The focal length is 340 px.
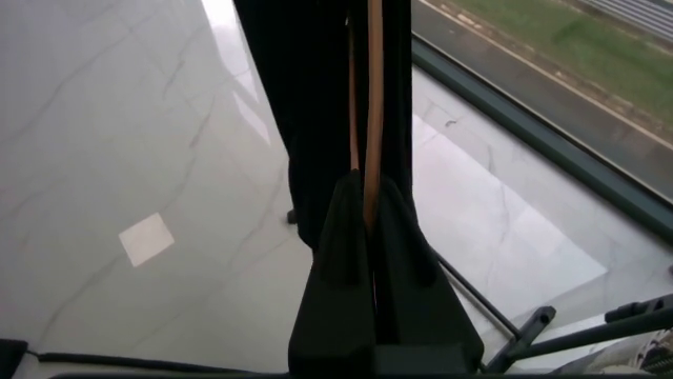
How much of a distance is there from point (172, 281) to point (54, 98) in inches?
41.89

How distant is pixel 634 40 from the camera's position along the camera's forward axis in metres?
0.925

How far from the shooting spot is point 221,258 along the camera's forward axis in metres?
1.094

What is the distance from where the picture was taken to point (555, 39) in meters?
1.084

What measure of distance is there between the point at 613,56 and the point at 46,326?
5.998 feet

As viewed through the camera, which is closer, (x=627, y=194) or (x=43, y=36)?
(x=627, y=194)

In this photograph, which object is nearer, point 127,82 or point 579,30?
point 579,30

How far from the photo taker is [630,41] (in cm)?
93.5

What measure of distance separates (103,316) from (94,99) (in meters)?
0.967

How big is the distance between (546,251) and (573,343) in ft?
1.623

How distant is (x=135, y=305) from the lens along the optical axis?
100.7cm

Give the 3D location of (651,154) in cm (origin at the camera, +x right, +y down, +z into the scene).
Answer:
(98.7, -11.0, 104.5)

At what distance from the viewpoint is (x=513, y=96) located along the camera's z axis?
1.309 m

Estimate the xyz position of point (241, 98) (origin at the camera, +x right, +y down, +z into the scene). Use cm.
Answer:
(-40.5, -39.7, 148.1)

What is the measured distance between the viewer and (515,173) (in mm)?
1220

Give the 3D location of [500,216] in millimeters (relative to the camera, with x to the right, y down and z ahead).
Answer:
(554, 89, 1135)

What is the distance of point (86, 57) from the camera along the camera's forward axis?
160.9cm

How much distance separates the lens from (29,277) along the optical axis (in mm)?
1044

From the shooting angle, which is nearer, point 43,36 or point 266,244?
point 266,244

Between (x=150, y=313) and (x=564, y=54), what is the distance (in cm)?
151.8

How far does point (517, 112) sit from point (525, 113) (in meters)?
0.027
